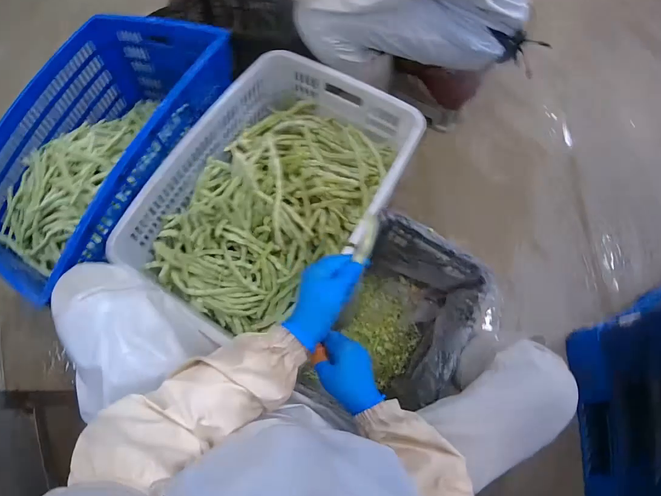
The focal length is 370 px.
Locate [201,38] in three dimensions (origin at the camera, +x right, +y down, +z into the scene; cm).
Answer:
(-26.9, -44.8, 67.0)

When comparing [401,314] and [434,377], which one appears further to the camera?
[401,314]

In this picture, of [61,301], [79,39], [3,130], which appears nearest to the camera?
[61,301]

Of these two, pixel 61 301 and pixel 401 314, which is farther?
pixel 401 314

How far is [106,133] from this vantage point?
2.644ft

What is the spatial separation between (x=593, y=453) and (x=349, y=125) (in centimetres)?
101.9

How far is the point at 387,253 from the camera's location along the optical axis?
2.656ft

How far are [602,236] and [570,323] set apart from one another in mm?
271

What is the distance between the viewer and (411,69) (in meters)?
0.855

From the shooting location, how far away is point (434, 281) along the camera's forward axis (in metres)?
0.787

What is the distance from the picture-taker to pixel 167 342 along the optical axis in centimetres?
45.5

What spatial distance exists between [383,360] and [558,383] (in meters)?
0.417

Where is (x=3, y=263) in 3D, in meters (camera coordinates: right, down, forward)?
(-0.764, 0.034, 0.621)

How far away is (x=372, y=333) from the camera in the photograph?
0.785m

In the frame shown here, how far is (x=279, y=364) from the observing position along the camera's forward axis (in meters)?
0.383

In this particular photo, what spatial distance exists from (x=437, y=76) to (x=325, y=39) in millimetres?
314

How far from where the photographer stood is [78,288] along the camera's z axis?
1.385 ft

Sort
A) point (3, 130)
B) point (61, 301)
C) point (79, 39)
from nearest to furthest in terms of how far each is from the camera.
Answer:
point (61, 301) < point (3, 130) < point (79, 39)

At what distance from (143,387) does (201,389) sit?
5.28 inches

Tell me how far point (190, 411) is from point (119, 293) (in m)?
0.237

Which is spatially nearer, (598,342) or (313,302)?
(313,302)

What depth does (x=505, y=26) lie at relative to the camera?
0.647 metres

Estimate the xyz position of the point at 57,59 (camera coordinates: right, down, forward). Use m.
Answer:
(-0.658, -0.466, 0.638)
